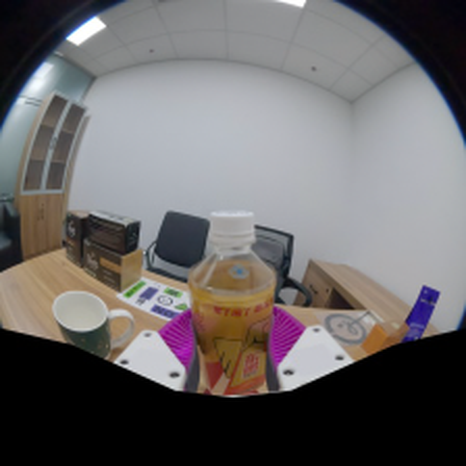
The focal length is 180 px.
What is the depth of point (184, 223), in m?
1.32
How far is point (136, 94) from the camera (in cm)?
132.0
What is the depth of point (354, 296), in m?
0.65
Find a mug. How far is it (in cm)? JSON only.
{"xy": [90, 315], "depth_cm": 18.7}
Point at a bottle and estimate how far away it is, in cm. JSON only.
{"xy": [231, 290], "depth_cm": 9.1}
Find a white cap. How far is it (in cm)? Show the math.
Position in the image: (234, 227)
Endpoints: (211, 228), (254, 228)
Size in pixels = 254 − 211 = 43 px
Actual size ≈ 2.5 cm
Depth = focal length × actual size ÷ size in pixels = 180 × 2.5 ÷ 43 = 10.5 cm
